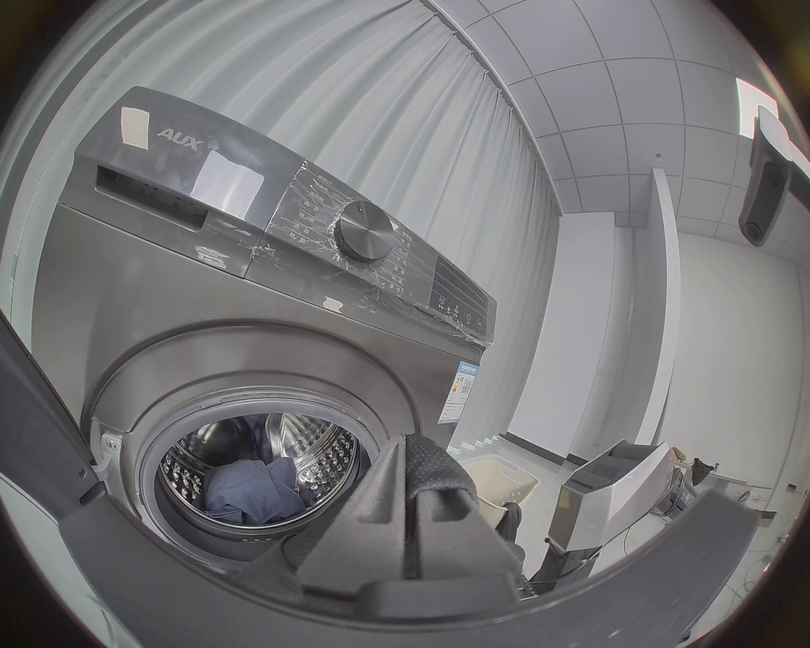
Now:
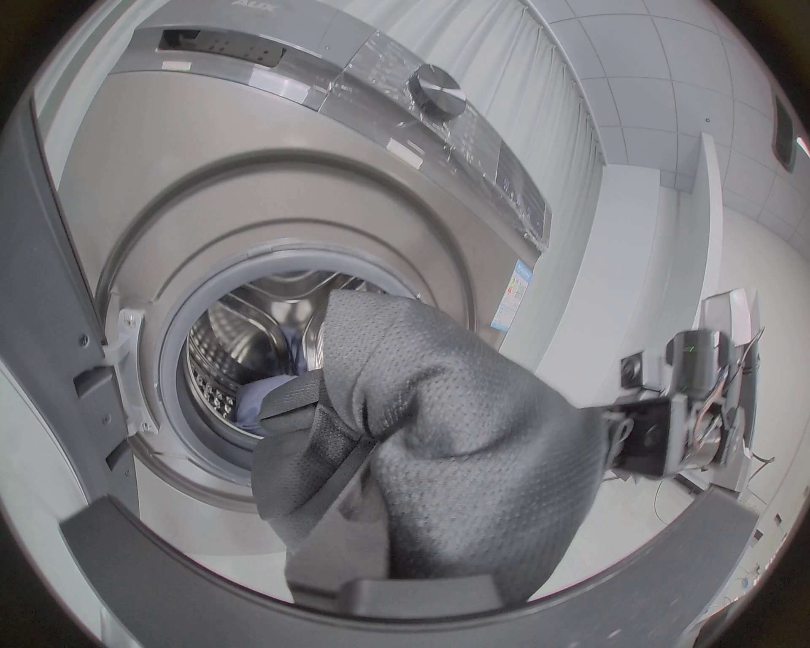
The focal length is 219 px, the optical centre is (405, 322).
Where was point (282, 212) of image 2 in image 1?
[227, 367]
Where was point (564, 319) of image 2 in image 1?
[534, 368]
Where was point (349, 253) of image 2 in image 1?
[288, 396]
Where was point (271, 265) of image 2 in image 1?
[221, 412]
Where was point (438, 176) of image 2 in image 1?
[368, 316]
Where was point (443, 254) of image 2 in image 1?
[379, 379]
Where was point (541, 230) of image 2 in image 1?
[484, 329]
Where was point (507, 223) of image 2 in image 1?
[445, 335]
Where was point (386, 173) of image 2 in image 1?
[316, 326]
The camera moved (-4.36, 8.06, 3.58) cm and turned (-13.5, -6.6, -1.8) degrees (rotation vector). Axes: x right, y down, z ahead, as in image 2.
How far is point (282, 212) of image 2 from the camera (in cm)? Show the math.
Match in image 1: (227, 367)
Lens distortion: too large to triangulate
Estimated depth ≈ 14.6 cm
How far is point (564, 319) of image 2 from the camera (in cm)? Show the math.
Match in image 1: (534, 368)
Lens distortion: too large to triangulate
Estimated depth ≈ 199.2 cm
